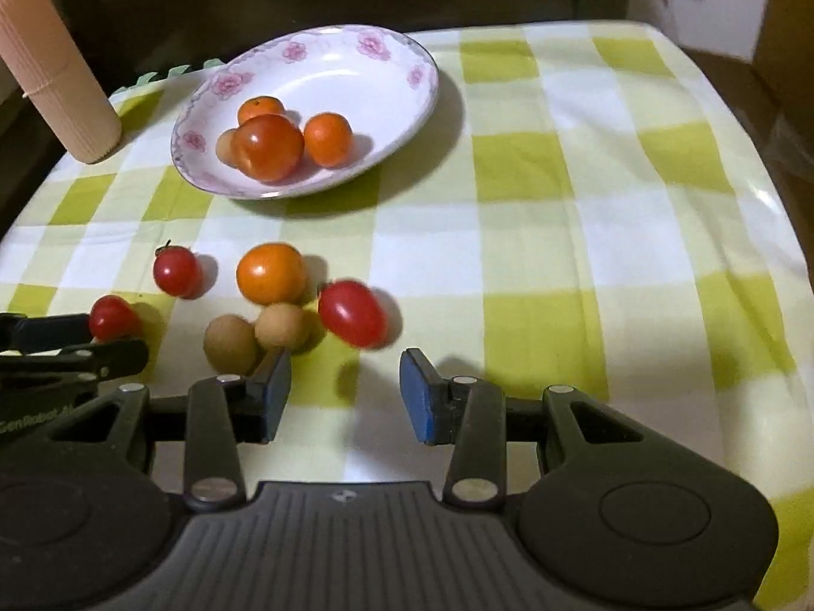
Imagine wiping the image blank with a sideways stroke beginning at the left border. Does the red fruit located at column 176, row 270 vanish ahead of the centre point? yes
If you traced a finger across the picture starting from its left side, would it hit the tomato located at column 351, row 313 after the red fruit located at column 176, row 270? yes
